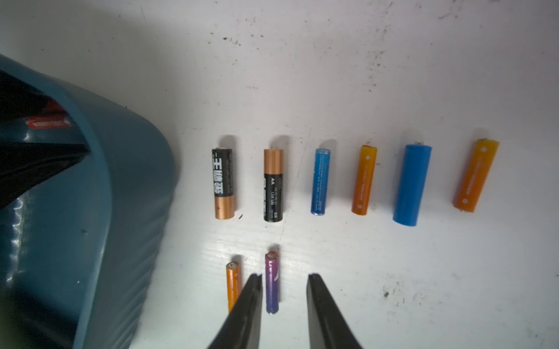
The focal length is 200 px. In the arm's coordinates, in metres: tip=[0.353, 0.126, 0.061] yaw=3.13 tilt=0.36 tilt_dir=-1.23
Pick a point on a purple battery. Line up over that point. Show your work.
Purple battery: at (272, 282)
Spot straight below the gripper: (290, 235)
Error right in the picture ≈ -0.014 m
Error up in the picture ≈ -0.033 m
Picture right, in the arm's axes = (cos(yaw), sin(yaw)) = (cos(3.13), sin(3.13)) = (-1.000, 0.012)
Picture up, in the arm's axes = (-sin(yaw), cos(yaw)) = (-0.012, -1.000)
Move = error right × picture right + error up × picture up = -0.014 × (-1.000, 0.012) + (-0.033) × (-0.012, -1.000) = (0.014, 0.033) m
New position = tip + move = (0.353, 0.126) + (0.014, 0.033) = (0.367, 0.159) m
Distance to move = √(0.014² + 0.033²) = 0.036 m
Lined up to begin with (within 0.02 m)? 0.036 ≥ 0.02, so no
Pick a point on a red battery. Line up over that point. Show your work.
Red battery: at (48, 122)
Spot straight below the gripper: (290, 235)
Error right in the picture ≈ -0.171 m
Error up in the picture ≈ 0.078 m
Picture right, in the arm's axes = (cos(yaw), sin(yaw)) = (cos(3.13), sin(3.13)) = (-1.000, 0.012)
Picture up, in the arm's axes = (-sin(yaw), cos(yaw)) = (-0.012, -1.000)
Move = error right × picture right + error up × picture up = -0.171 × (-1.000, 0.012) + 0.078 × (-0.012, -1.000) = (0.170, -0.080) m
New position = tip + move = (0.353, 0.126) + (0.170, -0.080) = (0.523, 0.046) m
Distance to move = √(0.170² + (-0.080)²) = 0.188 m
Lined up to begin with (within 0.02 m)? 0.188 ≥ 0.02, so no
